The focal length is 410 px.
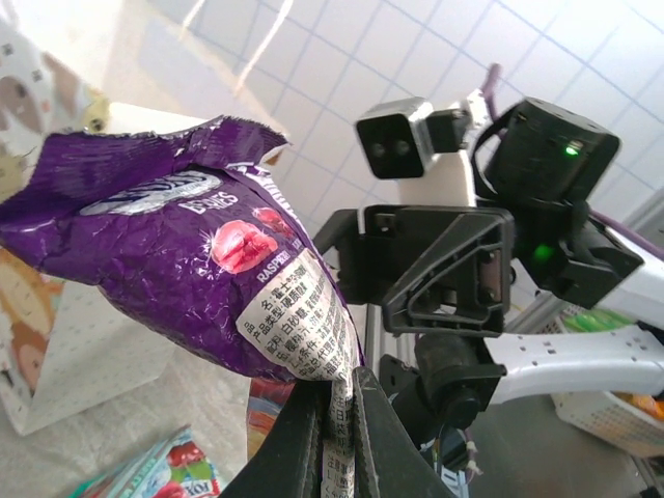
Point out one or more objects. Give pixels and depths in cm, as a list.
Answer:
- purple packet (176, 259): 7.0 cm

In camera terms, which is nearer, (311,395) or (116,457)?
(311,395)

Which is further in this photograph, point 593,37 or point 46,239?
point 593,37

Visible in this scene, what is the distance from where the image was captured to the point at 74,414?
0.321 m

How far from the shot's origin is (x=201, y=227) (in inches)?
2.93

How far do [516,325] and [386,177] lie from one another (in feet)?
1.906

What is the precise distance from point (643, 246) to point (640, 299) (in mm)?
52

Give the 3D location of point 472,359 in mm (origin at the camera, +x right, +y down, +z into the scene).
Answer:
(141, 108, 404)

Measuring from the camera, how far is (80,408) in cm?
32.1

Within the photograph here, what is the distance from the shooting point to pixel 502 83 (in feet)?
1.904

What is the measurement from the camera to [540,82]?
57.5 cm

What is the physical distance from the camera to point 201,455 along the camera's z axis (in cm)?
31.6

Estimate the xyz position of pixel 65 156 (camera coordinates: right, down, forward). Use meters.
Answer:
(-0.043, -0.015, 0.065)

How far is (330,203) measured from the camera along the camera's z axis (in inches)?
27.38

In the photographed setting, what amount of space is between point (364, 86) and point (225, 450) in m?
0.505

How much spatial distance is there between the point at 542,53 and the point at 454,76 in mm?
119

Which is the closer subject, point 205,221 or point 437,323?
point 205,221

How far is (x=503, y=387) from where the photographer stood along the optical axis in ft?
1.303
